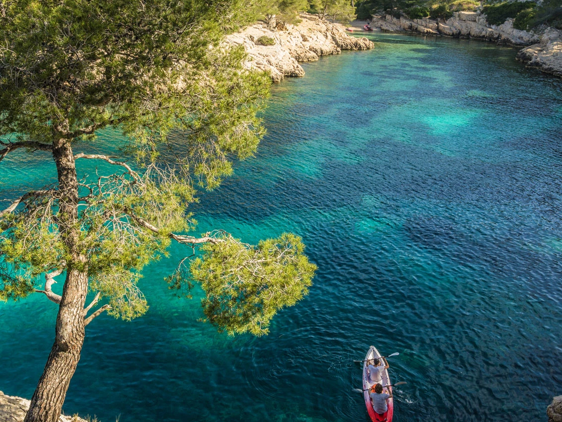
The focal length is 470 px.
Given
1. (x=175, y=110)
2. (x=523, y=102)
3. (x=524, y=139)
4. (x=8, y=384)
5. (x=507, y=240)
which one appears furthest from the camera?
(x=523, y=102)

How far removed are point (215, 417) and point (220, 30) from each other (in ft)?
44.2

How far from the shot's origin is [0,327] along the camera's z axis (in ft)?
66.7

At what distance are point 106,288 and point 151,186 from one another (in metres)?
3.31

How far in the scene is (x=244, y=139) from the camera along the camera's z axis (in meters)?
13.8

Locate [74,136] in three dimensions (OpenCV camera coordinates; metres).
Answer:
(-5.61, -2.02, 12.08)

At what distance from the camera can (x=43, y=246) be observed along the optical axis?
10.6 metres

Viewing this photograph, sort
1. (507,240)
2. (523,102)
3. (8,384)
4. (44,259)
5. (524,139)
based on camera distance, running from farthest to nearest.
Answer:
(523,102) → (524,139) → (507,240) → (8,384) → (44,259)

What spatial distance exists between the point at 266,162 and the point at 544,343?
23856 mm

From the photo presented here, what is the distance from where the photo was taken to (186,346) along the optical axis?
20679 mm

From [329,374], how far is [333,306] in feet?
15.5

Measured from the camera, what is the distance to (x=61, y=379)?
12.4m

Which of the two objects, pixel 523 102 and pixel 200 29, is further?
pixel 523 102

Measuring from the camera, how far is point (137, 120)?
12.2m

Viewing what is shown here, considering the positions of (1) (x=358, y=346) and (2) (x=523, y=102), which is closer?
(1) (x=358, y=346)

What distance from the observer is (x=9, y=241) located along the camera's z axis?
10.5 meters

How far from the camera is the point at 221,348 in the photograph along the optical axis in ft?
68.3

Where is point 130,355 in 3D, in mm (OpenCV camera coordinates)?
(-6573, 6296, 19733)

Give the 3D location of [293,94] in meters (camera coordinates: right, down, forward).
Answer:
(1.40, -15.32, 62.41)

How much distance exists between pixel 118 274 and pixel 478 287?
20.6 meters

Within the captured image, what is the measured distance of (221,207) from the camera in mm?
31825

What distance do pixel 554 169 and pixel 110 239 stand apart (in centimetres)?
4109

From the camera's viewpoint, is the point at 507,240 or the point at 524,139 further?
the point at 524,139
